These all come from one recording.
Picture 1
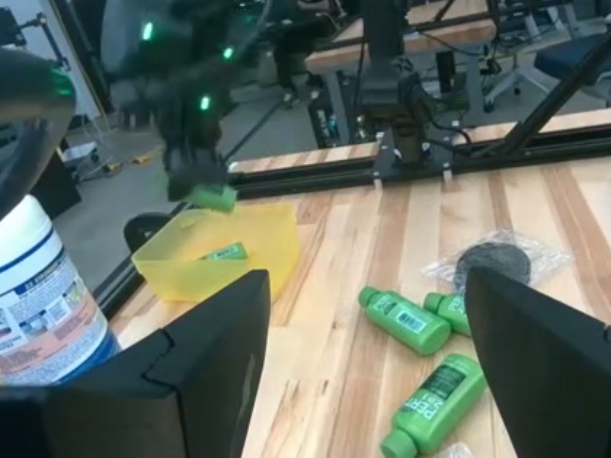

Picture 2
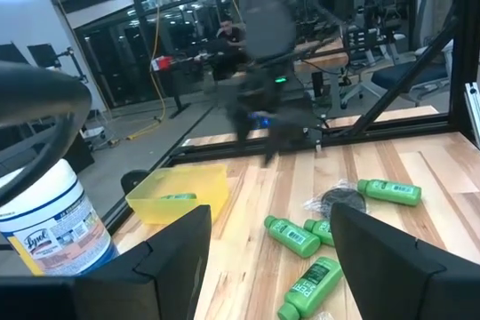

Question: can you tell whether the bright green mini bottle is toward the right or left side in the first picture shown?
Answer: Right.

